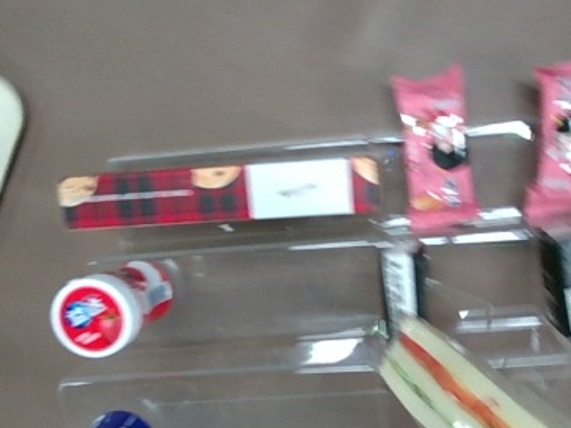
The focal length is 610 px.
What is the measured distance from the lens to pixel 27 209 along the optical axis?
23.89 inches

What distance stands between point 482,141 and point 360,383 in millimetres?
250

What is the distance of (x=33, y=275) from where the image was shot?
2.005 feet

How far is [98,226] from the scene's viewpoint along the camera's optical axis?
476mm

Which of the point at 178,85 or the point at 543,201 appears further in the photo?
the point at 178,85

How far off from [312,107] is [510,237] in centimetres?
21.3

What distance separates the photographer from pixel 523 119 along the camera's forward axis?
0.518 metres

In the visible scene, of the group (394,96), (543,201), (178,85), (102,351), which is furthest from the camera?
(178,85)

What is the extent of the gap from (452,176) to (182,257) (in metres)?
0.261

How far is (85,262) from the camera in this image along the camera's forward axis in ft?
1.971

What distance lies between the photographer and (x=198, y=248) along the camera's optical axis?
576mm

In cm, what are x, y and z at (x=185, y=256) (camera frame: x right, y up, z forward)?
(-9.1, -4.0, 57.9)

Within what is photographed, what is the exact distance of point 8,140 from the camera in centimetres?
60.1

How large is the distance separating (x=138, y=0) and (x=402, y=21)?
0.771 ft

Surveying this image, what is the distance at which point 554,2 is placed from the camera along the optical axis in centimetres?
50.7

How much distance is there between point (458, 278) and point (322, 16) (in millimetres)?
263

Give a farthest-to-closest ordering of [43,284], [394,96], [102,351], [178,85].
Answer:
[43,284] > [178,85] > [394,96] > [102,351]

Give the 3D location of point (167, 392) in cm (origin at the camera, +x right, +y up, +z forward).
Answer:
(-11.4, -17.4, 59.5)

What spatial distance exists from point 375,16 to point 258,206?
0.693ft

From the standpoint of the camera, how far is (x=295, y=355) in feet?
1.860

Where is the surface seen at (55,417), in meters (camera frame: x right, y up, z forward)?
(-0.227, -0.204, 0.621)

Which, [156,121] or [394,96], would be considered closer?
[394,96]

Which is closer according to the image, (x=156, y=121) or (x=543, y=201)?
(x=543, y=201)
